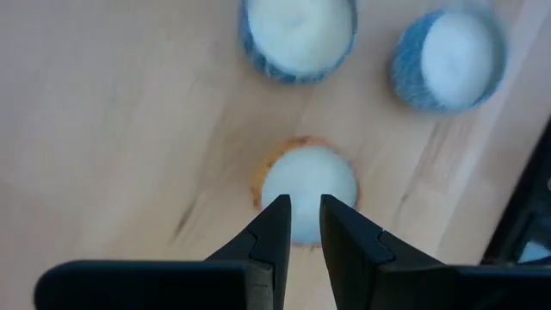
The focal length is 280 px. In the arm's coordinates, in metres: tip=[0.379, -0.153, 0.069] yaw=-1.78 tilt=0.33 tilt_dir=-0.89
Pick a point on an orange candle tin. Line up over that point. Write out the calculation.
Orange candle tin: at (307, 182)
Where the gripper would land: (284, 188)
Gap right in the image ≈ 0.013 m
Gap up in the image ≈ 0.002 m
Image right, in the arm's axes = (cos(yaw), sin(yaw)) = (cos(-1.78), sin(-1.78)) = (-0.208, -0.978)
Image up, in the arm's axes = (-sin(yaw), cos(yaw)) = (0.978, -0.208)
Move = gap right × image right + gap up × image up = 0.013 × (-0.208, -0.978) + 0.002 × (0.978, -0.208) = (-0.001, -0.013) m
New position = tip + move = (0.379, -0.153) + (-0.001, -0.013) = (0.378, -0.166) m
Distance to move = √((-0.001)² + (-0.013)²) = 0.013 m
Lined up already (within 0.02 m)? 0.013 < 0.02, so yes
